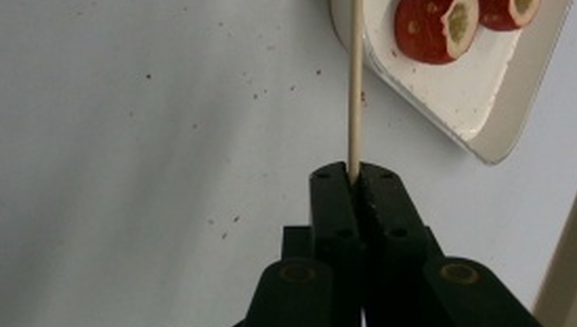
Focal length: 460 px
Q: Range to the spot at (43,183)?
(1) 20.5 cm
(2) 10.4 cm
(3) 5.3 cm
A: 2
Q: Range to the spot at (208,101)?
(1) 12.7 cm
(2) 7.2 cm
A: 1
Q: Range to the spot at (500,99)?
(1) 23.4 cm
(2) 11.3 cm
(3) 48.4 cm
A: 1
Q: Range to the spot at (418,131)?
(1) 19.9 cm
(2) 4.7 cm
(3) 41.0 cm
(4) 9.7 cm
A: 1
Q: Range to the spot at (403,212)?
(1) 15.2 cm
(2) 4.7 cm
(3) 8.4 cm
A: 3
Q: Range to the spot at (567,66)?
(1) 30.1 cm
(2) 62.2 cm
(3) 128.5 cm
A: 1
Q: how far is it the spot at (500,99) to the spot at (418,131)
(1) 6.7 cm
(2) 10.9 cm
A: 1
